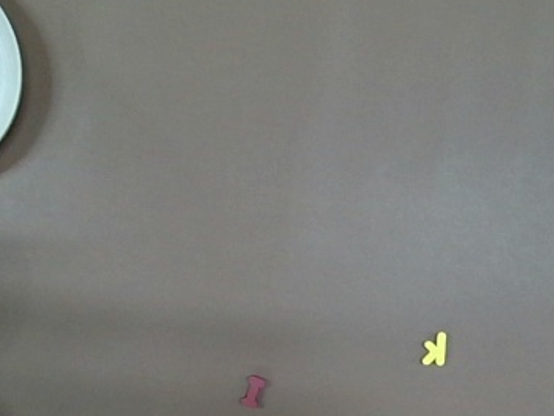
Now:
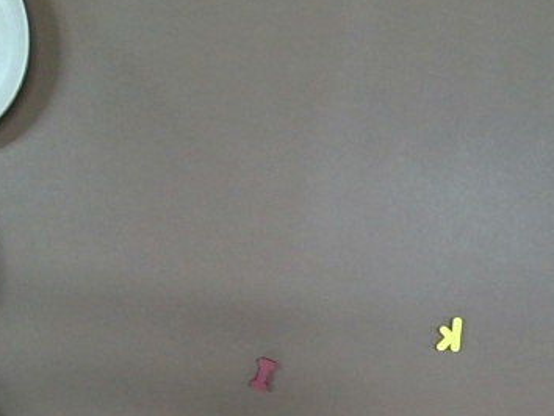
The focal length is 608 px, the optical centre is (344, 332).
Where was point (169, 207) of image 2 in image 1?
[159, 230]
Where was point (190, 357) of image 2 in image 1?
[181, 376]
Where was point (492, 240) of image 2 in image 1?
[473, 255]
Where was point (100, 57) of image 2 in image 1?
[91, 87]
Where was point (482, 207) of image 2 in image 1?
[463, 224]
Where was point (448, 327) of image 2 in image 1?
[433, 342]
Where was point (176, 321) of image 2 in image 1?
[167, 341]
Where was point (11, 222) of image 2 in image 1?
[6, 248]
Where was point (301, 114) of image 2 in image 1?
[285, 139]
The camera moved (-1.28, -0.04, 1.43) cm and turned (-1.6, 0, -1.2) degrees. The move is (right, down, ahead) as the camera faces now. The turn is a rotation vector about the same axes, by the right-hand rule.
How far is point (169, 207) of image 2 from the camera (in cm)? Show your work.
In image 1: (159, 230)
Lens distortion: small
Corrected for the turn = (159, 230) rotated by (1.6, 0, 1.2) degrees = (160, 209)
Shift in x = 160 - 169 = -9 px, too small to triangulate
Estimated depth ≈ 58.5 cm
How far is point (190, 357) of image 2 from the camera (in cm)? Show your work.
In image 1: (181, 376)
Lens distortion: small
Corrected for the turn = (181, 376) rotated by (1.6, 0, 1.2) degrees = (181, 356)
Shift in x = 181 - 190 = -9 px, too small to triangulate
Estimated depth ≈ 60.4 cm
